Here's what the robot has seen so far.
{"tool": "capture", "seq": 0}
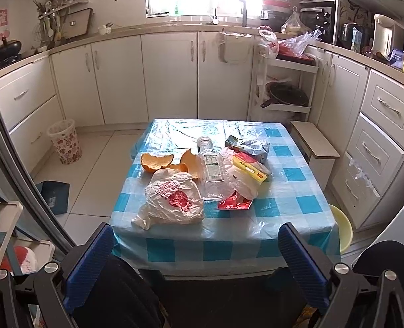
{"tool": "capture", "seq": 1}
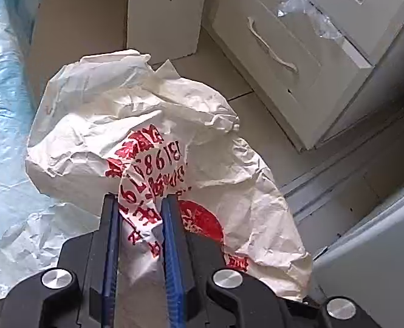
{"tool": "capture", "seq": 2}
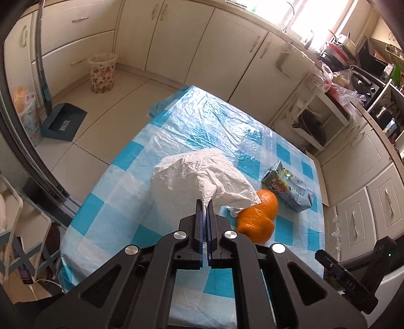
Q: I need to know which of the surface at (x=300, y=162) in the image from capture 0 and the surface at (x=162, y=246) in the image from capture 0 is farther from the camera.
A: the surface at (x=300, y=162) in the image from capture 0
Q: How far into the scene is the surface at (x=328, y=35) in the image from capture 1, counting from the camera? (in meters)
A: 0.498 m
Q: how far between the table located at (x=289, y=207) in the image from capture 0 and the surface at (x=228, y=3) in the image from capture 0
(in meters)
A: 1.826 m
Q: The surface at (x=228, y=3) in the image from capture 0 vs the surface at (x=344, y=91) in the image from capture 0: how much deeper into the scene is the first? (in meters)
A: 0.587 m
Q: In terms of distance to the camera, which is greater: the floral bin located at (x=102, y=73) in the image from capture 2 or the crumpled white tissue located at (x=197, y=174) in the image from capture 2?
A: the floral bin
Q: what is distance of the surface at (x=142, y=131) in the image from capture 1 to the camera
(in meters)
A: 0.128 m
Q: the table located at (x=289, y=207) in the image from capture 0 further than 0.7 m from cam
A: no
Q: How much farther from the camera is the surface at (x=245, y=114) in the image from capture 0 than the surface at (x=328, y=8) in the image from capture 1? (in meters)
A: 0.972 m
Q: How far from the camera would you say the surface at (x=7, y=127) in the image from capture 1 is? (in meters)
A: 0.174 m
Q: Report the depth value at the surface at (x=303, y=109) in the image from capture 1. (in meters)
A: 0.626 m
